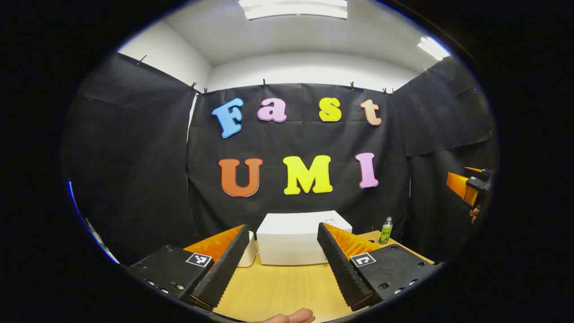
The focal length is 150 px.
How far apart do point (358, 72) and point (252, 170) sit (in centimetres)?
199.5

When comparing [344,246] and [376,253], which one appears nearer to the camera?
[376,253]

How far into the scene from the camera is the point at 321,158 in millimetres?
960

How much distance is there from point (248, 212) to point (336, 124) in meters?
0.948

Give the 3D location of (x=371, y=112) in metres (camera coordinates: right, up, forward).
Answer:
(0.734, 0.495, 0.985)

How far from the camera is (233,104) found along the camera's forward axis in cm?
98.9

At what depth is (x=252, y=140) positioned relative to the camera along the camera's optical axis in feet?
3.196

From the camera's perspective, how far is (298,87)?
102.7cm

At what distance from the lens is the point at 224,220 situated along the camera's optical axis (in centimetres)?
87.1

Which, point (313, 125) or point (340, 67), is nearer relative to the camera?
point (313, 125)

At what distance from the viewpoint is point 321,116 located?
100.5 cm

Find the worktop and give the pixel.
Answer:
(277, 291)

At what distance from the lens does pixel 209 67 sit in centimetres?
148.3

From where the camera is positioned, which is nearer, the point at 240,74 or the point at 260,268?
the point at 260,268

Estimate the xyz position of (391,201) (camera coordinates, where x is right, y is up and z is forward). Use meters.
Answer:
(0.839, -0.339, 0.869)

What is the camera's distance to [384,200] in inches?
34.50

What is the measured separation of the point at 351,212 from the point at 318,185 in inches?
13.49

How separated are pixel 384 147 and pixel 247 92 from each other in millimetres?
1220
